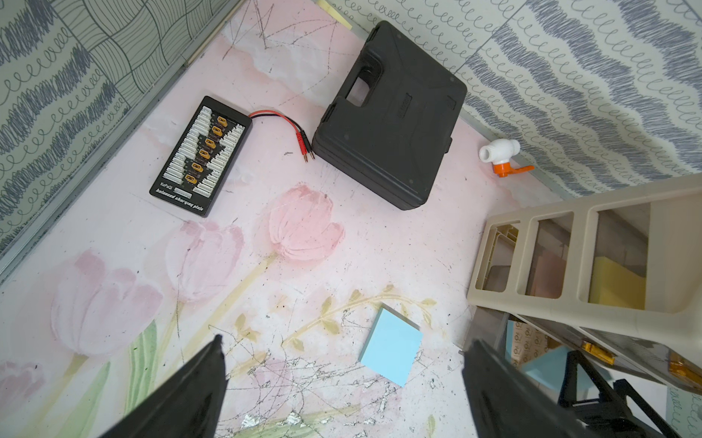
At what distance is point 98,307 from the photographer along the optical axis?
0.922ft

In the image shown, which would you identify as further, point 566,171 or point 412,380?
point 566,171

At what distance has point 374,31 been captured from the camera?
392 millimetres

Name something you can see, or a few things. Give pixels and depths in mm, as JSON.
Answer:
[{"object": "flat black case", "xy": [388, 114], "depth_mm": 368}, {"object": "black charging board", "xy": [201, 155], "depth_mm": 323}]

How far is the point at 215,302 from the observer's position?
1.046ft

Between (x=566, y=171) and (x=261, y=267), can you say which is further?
(x=566, y=171)

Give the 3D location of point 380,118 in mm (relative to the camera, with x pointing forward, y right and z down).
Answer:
(362, 42, -136)

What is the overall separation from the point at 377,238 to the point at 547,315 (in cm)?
23.0

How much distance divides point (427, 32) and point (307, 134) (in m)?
0.273

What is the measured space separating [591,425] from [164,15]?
70.3 cm

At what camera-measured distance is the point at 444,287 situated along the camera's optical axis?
43.1 centimetres

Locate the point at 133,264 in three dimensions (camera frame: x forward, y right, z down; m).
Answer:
(0.297, -0.260, 0.051)

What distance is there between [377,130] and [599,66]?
33.7 centimetres

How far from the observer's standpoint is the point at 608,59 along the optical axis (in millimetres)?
359

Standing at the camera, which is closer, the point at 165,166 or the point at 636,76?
the point at 165,166

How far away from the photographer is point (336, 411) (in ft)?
1.134

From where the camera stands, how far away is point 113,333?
0.282m

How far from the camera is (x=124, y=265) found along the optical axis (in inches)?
11.57
